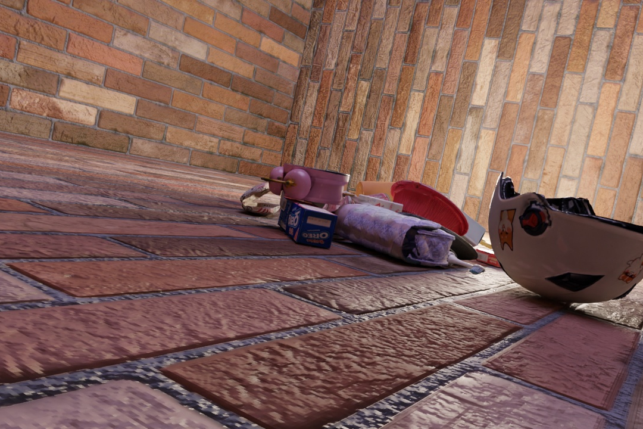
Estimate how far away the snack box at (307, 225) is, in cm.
91.3
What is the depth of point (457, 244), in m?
1.03
